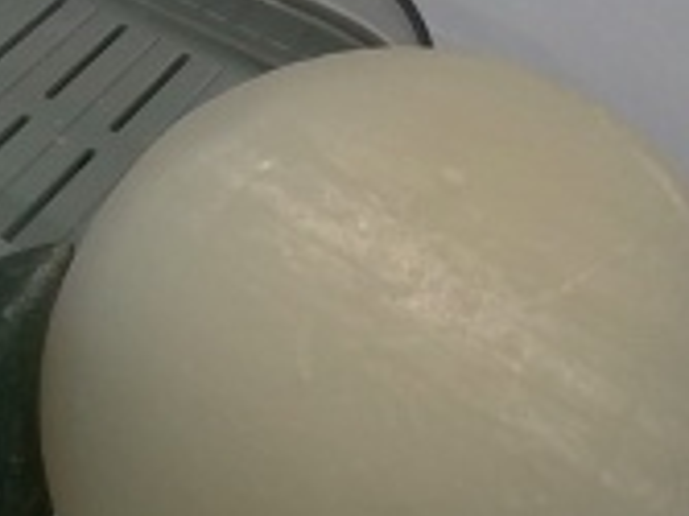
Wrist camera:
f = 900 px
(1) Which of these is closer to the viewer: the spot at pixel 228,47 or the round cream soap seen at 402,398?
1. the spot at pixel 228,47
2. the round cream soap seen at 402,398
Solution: 2
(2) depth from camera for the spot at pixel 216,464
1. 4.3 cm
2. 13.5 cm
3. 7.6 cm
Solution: 3
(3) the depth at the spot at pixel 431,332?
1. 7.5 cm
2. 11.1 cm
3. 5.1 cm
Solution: 1
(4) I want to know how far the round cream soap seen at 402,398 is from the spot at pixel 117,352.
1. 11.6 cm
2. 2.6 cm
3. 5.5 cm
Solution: 2
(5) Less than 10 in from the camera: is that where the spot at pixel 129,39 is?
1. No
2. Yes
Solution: 2
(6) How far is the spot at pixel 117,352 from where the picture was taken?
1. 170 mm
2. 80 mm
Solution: 2
